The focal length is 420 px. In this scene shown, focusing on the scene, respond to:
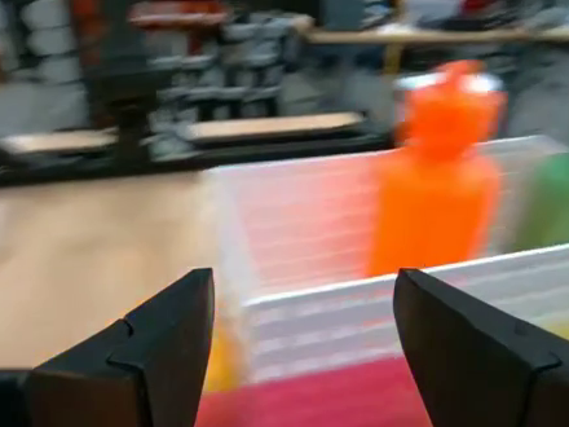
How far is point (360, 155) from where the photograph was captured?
324 millimetres

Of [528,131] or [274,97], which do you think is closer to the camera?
[274,97]

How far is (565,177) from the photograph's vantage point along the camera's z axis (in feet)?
0.855

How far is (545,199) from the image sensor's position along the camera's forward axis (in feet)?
0.882

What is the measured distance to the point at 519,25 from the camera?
2.252 meters

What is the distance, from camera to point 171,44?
6.355 feet

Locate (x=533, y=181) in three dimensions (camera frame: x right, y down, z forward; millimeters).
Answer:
(163, -21, 282)

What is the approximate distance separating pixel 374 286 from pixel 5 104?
387.5 centimetres

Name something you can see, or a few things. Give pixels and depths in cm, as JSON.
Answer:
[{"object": "orange bottle", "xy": [441, 184], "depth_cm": 24.9}]

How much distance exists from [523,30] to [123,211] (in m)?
2.421

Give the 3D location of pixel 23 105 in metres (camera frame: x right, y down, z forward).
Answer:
(-2.072, -0.857, 3.175)

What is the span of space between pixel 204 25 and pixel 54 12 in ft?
2.946

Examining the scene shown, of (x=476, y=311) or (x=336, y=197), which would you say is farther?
(x=336, y=197)

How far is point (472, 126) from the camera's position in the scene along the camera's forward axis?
0.235 meters

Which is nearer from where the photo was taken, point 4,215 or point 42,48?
point 4,215

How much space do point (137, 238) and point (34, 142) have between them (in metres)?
0.325

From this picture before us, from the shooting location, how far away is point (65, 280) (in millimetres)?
374

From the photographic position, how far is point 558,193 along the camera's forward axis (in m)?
0.261
